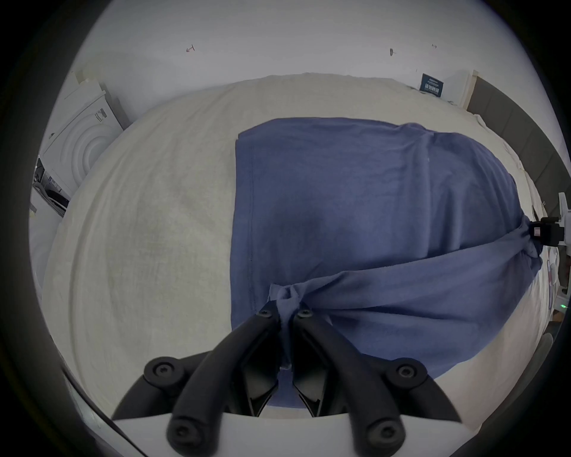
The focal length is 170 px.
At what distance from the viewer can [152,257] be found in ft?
0.474

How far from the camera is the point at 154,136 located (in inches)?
12.10

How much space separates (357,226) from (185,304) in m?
0.166

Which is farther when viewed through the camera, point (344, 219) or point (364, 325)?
point (344, 219)

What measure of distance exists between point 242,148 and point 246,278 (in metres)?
0.153

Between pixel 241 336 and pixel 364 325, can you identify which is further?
pixel 364 325

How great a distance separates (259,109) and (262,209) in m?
0.256

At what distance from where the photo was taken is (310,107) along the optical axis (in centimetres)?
26.8

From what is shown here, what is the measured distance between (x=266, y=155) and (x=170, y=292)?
7.03 inches

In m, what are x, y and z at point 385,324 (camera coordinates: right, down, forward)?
(0.076, 0.073, 0.101)

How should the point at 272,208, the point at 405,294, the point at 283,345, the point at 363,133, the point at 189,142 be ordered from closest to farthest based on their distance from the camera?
the point at 283,345 < the point at 405,294 < the point at 272,208 < the point at 363,133 < the point at 189,142

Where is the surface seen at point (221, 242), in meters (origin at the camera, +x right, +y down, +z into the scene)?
(-0.059, 0.013, 0.146)

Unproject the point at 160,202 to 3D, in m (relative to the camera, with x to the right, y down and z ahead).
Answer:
(-0.165, -0.035, 0.180)

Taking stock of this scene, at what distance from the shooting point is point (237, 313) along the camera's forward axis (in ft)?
0.379

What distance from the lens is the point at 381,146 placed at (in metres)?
0.195

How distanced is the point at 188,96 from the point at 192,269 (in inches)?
33.39

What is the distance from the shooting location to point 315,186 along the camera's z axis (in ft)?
0.544

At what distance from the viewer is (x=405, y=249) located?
124 millimetres

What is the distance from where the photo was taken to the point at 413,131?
19.8cm

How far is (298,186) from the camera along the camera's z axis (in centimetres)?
16.7

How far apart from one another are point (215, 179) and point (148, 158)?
0.720 ft

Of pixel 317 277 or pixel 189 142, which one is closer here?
pixel 317 277

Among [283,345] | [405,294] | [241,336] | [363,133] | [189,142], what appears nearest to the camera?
[241,336]
